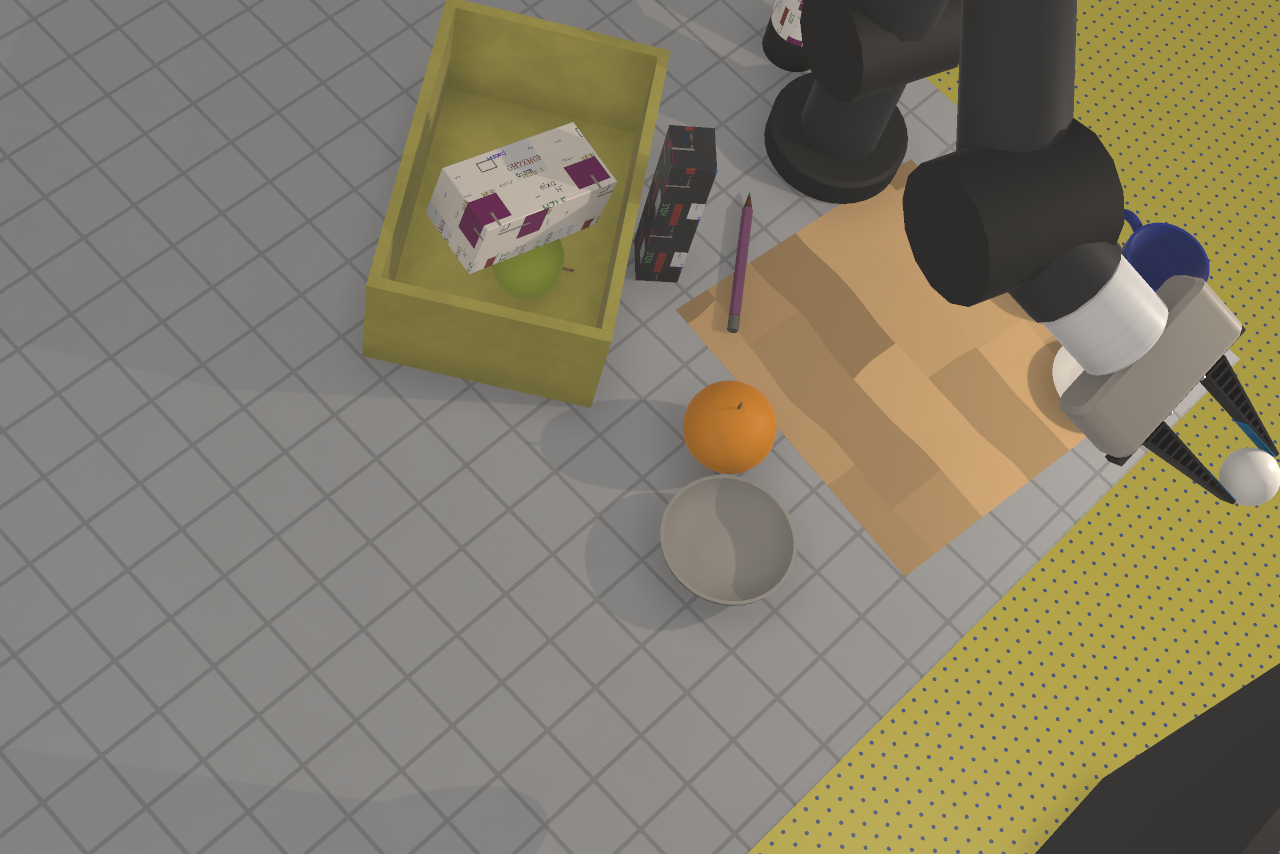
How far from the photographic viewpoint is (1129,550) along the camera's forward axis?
99.15 inches

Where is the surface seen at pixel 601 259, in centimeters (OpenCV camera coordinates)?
(-3.5, -15.0, 160.2)

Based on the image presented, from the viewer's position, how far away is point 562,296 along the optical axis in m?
1.578

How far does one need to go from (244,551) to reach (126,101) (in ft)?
1.464

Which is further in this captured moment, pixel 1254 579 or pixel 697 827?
pixel 1254 579

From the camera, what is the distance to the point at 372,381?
151.6 cm

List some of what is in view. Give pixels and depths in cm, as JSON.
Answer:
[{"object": "bowl", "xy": [728, 540], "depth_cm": 150.1}, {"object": "pencil", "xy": [740, 267], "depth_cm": 161.4}]

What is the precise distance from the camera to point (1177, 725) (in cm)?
241.4

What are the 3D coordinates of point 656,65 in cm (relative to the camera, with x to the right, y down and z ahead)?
(1.4, -31.5, 155.9)

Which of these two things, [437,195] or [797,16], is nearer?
[437,195]

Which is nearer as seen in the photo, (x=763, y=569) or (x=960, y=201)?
(x=960, y=201)

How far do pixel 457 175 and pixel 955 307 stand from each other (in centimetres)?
49.0

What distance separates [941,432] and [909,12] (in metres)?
0.369

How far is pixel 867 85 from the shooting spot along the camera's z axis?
1.506 meters

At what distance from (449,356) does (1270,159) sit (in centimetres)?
184.2

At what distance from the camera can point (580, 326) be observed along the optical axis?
1.434m

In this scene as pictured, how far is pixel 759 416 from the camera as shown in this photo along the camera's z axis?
1482mm

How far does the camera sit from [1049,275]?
3.909ft
